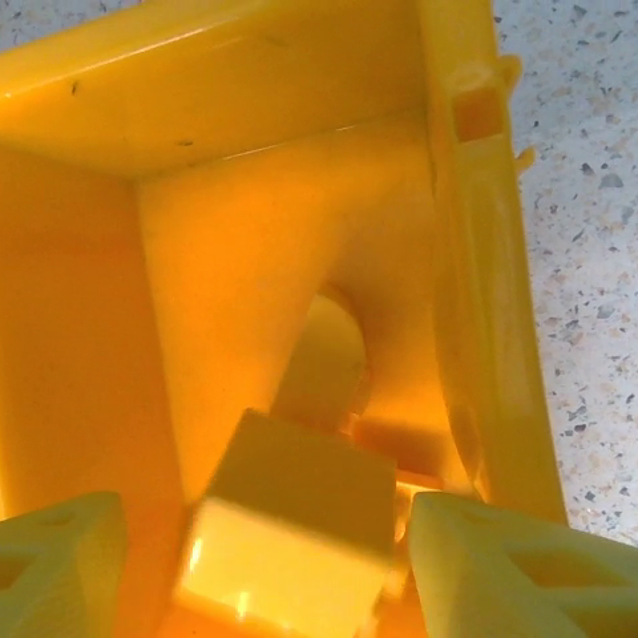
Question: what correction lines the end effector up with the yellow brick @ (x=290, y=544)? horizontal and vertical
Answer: 5 mm to the right, then 13 mm down

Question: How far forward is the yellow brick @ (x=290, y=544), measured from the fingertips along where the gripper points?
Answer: 5 mm

